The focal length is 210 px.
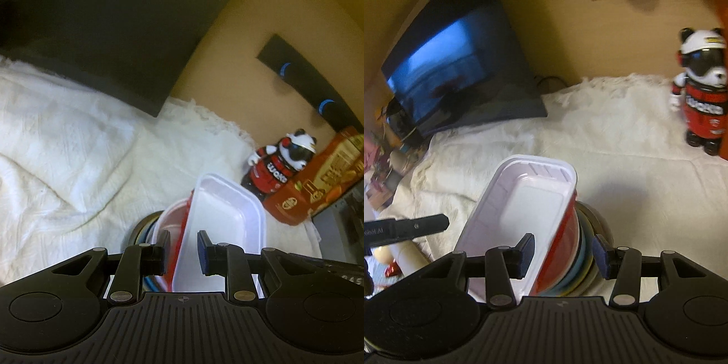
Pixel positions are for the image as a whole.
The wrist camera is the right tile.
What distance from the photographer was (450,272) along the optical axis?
0.07 m

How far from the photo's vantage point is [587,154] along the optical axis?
1.489 ft

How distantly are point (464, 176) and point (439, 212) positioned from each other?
5.32 inches

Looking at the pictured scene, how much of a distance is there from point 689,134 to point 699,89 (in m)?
0.13

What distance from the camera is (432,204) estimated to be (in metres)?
0.60

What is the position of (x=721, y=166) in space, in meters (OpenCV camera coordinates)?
(0.335, -0.033, 0.300)

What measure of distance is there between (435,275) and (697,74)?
36.8 centimetres

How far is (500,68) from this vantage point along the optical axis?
41.7cm

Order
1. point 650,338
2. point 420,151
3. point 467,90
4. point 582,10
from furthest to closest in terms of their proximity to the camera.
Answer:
point 420,151, point 467,90, point 582,10, point 650,338

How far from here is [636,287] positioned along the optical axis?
0.195 ft

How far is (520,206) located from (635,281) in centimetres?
21.4

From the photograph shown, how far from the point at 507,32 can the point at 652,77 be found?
0.31 meters

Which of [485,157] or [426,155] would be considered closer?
[485,157]

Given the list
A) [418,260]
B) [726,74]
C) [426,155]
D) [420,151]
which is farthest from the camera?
[420,151]

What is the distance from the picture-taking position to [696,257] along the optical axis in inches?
9.52

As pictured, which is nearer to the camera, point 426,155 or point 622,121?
point 622,121

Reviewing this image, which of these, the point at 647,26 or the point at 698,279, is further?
the point at 647,26

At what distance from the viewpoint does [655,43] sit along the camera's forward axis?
0.31 m

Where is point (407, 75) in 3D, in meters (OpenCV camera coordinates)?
(-0.513, -0.389, 0.570)

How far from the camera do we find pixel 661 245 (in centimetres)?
28.1

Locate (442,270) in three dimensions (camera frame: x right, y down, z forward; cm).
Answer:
(-4.2, 3.5, 7.2)

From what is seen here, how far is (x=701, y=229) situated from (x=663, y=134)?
21.5cm

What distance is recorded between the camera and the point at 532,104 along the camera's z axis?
0.46 metres
